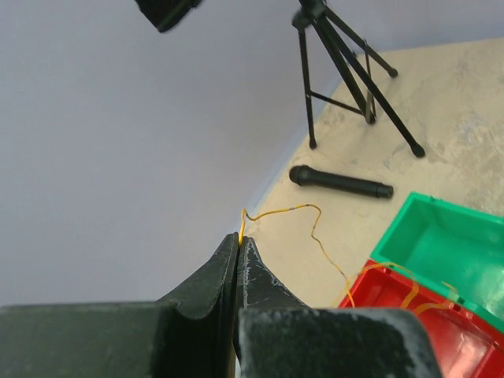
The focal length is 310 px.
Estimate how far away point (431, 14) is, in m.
0.666
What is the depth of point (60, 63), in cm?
50.9
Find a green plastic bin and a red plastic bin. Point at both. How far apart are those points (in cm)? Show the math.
Green plastic bin: pixel (449, 243), depth ~ 45.8 cm
Red plastic bin: pixel (468, 346), depth ~ 38.5 cm
Gap across the image ~ 11.9 cm
Depth gap = 45.8 - 38.5 = 7.3 cm
Total distance = sqrt(gap across the image**2 + depth gap**2) = sqrt(11.9**2 + 7.3**2) = 14.0 cm
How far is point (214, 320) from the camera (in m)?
0.052
